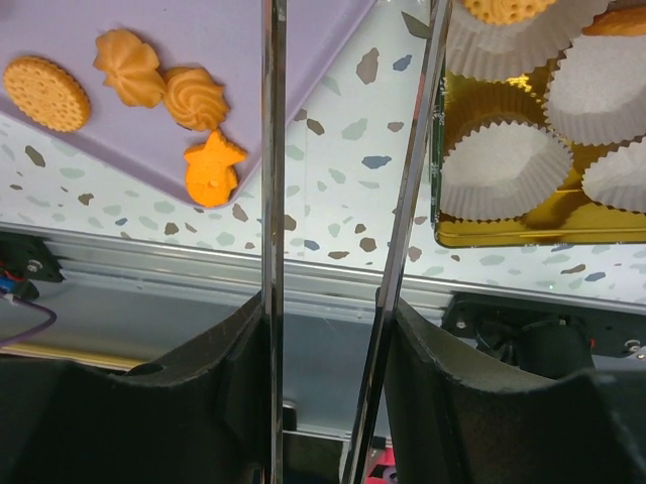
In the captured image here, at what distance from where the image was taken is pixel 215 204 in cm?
29.5

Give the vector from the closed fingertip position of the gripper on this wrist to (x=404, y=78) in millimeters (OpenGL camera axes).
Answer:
(43, 115, -75)

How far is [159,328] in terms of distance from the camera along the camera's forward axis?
1.656ft

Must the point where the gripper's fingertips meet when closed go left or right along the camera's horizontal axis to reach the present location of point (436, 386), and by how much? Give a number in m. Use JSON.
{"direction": "right", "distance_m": 0.019}

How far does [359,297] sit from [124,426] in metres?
0.364

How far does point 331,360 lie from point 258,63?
386 mm

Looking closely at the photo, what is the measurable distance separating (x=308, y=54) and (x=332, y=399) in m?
0.537

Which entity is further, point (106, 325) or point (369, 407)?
point (106, 325)

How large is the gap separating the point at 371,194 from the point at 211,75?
134 millimetres

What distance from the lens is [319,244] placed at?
1.140 ft

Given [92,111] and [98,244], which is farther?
[98,244]

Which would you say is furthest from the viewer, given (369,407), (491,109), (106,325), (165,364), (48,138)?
(106,325)

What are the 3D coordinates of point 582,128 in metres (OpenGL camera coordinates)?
(0.131, 0.062, -0.205)

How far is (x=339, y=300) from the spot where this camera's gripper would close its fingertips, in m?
0.262

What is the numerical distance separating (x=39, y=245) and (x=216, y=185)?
9.36 inches

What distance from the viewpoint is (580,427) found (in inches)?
1.36

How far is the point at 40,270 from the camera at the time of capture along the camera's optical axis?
0.417 m

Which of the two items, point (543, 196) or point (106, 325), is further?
point (106, 325)

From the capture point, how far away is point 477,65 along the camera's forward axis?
0.633 feet

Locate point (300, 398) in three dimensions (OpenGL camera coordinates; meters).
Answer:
(-0.050, -0.243, -0.639)

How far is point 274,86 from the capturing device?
0.314 feet

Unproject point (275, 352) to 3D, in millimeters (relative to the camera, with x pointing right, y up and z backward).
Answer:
(-17, -32, -122)

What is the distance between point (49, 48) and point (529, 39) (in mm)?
263

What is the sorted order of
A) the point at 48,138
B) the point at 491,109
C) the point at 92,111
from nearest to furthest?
the point at 491,109 → the point at 92,111 → the point at 48,138

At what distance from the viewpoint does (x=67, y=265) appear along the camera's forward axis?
0.419m

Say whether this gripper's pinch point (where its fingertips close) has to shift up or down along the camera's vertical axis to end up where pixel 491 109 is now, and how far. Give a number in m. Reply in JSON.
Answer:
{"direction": "up", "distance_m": 0.092}

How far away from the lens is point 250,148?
272 mm
